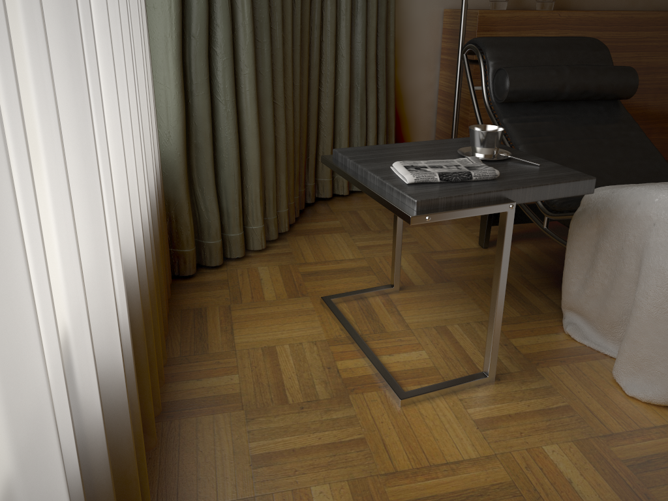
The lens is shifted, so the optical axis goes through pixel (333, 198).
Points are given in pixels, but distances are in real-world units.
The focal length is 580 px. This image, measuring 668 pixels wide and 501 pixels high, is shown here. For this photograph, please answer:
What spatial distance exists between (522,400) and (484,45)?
1.40 m

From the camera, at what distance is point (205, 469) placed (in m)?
1.20

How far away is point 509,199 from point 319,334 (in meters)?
0.70

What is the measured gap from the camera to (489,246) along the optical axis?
2321 mm

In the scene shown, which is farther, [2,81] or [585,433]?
[585,433]

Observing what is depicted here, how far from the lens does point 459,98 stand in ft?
8.57

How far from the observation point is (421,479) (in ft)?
3.89

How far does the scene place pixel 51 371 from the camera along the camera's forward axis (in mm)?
539

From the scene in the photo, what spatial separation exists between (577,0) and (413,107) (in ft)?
3.74

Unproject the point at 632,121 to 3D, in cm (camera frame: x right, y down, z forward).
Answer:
(116, -30, 224)

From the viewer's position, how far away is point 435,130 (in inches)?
134

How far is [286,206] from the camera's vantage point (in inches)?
93.3

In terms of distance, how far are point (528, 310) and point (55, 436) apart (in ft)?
5.36

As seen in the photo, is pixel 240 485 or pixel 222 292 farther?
pixel 222 292

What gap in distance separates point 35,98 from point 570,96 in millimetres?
2047

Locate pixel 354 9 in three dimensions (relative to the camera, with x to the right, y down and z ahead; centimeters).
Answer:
(10, -88, 267)

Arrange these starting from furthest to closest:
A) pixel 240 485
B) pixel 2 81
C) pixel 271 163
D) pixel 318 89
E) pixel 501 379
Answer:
1. pixel 318 89
2. pixel 271 163
3. pixel 501 379
4. pixel 240 485
5. pixel 2 81

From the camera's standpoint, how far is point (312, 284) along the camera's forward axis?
6.55 feet

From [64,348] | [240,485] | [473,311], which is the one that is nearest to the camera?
[64,348]

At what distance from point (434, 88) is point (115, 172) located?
8.45 feet

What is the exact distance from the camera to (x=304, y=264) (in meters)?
2.15

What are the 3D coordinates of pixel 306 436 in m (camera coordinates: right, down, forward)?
(-0.06, 0.54, 1.30)

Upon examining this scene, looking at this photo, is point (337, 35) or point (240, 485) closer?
point (240, 485)
